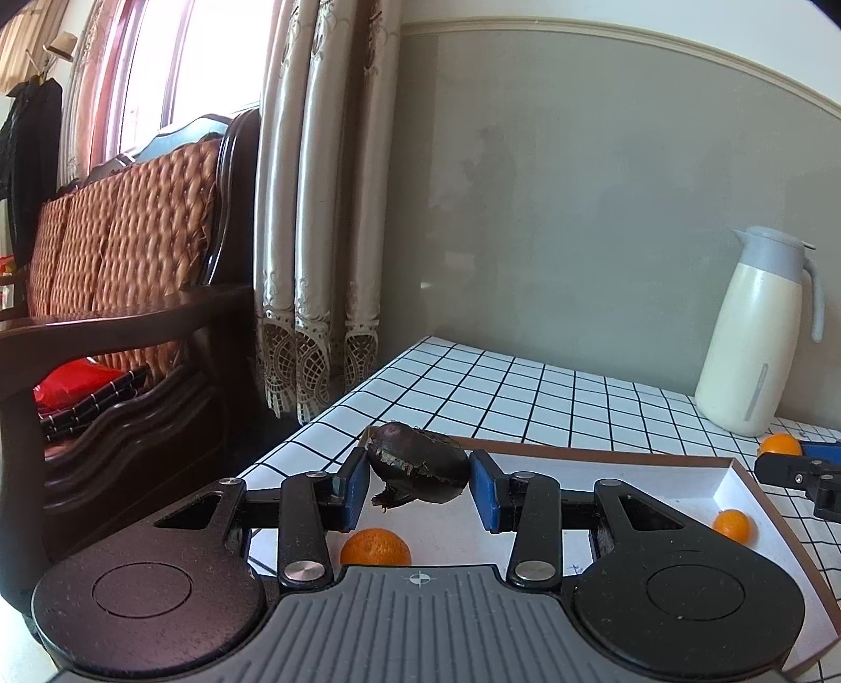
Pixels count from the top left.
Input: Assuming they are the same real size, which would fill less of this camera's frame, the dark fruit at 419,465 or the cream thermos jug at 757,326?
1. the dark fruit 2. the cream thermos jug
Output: 2
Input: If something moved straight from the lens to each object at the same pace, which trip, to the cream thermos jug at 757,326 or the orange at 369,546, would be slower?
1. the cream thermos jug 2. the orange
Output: 1
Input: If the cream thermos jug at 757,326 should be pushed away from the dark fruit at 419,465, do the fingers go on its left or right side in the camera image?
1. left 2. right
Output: 1
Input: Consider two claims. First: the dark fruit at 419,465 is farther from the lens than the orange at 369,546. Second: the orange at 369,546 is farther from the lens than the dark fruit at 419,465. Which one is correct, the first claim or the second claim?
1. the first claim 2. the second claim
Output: 2
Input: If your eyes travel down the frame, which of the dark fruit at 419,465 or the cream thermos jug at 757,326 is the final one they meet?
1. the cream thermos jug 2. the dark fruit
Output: 2
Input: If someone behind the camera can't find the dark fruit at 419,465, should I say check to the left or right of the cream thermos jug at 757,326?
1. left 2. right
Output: 1
